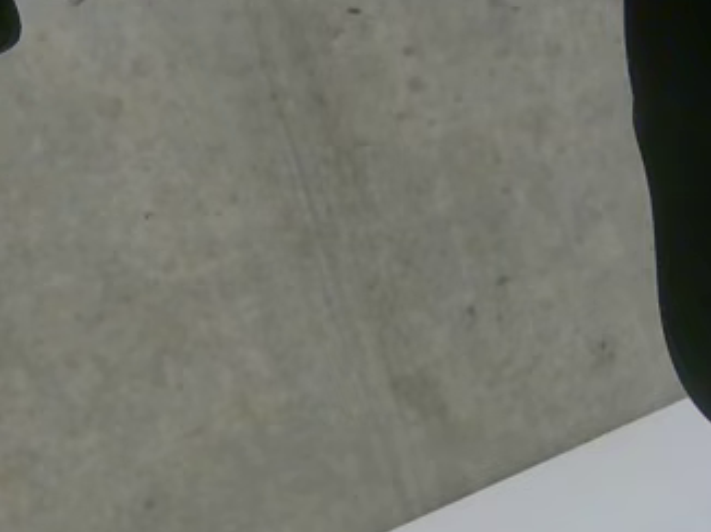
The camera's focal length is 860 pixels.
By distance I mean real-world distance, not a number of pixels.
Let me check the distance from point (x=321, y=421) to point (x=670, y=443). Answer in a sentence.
The Euclidean distance from point (x=321, y=421) to point (x=670, y=443) measures 296 mm.
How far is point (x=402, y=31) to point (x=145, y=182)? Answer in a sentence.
The segment joining point (x=402, y=31) and point (x=145, y=182) has a length of 249 mm.
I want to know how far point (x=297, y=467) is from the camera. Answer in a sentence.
The z-distance from the camera to point (x=297, y=467) is 711 mm.
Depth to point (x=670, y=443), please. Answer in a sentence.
Seen from the camera, point (x=670, y=443) lies at a depth of 732 mm.
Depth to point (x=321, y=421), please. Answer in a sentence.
The image puts point (x=321, y=421) at a depth of 715 mm.
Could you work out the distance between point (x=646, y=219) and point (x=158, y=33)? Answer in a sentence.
The estimated distance from point (x=158, y=33) to point (x=646, y=219) is 467 mm.
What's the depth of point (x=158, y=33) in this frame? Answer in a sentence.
By my estimate, point (x=158, y=33) is 659 mm from the camera.
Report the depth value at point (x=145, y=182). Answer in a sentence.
Point (x=145, y=182) appears at a camera distance of 662 mm.
